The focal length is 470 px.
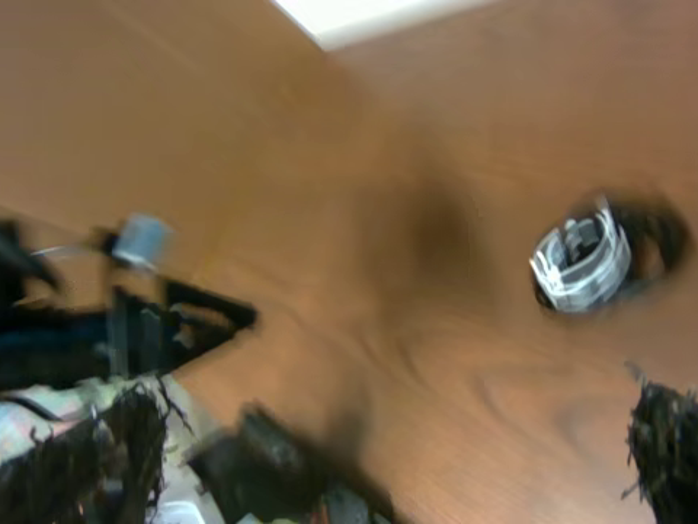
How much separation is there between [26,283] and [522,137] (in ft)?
1.682

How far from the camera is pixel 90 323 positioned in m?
0.359

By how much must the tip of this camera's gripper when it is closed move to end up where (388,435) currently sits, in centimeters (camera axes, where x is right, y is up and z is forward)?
(3.9, -16.5, 44.4)

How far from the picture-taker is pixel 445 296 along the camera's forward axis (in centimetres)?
55.4

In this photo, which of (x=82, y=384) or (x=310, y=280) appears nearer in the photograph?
(x=82, y=384)

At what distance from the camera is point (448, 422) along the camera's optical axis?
491mm

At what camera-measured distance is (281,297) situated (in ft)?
2.620

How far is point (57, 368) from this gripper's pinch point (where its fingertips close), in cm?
33.0

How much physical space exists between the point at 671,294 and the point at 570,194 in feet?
0.488

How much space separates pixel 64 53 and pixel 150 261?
63.9cm

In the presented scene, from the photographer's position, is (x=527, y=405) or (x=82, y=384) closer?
(x=82, y=384)

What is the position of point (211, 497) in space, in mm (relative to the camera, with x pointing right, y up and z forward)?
(-130, -224, 461)

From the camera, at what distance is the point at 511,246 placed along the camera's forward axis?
0.514 metres

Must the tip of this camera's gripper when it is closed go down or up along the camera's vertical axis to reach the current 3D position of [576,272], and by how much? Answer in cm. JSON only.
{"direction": "up", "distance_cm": 2.5}

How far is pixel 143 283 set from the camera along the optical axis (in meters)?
0.377

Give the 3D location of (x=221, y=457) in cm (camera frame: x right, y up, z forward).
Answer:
(-13.0, -20.2, 49.9)

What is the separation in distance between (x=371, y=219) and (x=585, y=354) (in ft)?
1.232

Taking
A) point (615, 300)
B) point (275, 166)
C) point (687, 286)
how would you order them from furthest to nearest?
point (275, 166)
point (615, 300)
point (687, 286)

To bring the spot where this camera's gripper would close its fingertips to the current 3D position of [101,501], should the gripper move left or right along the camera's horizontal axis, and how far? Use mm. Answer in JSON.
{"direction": "left", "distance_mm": 51}

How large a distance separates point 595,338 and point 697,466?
1.260ft

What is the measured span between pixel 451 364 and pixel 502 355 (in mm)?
62

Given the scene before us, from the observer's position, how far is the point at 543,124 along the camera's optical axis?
54.4cm

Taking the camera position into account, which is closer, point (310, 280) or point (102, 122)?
point (310, 280)

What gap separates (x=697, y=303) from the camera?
0.364m

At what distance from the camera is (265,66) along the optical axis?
1.030 meters

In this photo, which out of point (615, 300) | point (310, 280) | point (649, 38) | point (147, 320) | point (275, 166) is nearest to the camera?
point (147, 320)

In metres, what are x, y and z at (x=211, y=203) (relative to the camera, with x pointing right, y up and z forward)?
(-0.286, 0.124, 1.016)
